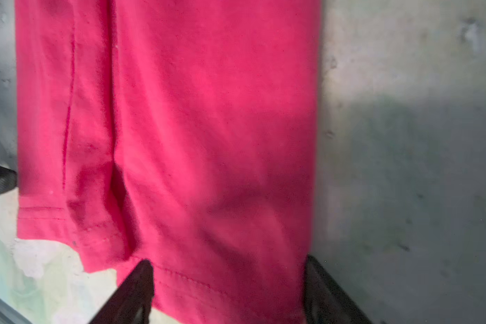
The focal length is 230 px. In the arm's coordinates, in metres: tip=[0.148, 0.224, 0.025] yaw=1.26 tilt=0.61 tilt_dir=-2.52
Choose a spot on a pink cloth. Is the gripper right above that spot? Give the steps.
Pink cloth: at (172, 80)
Going straight down, the gripper lands at: (227, 259)
Gap right in the picture ≈ -0.025 m
Gap up in the picture ≈ 0.071 m
Picture right, in the arm's axes = (cos(yaw), sin(yaw)) = (cos(1.26), sin(1.26)) = (0.306, 0.952)
Picture up, in the arm's axes = (-sin(yaw), cos(yaw)) = (-0.952, 0.306)
Move = gap right * picture right + gap up * picture up = -0.025 * (0.306, 0.952) + 0.071 * (-0.952, 0.306) = (-0.075, -0.002) m
Goal = tip + move = (0.148, 0.224) + (-0.075, -0.002) = (0.073, 0.222) m
Length of the move = sqrt((-0.075)^2 + (-0.002)^2) = 0.075 m
Lined up (within 0.02 m)? 0.075 >= 0.02, so no
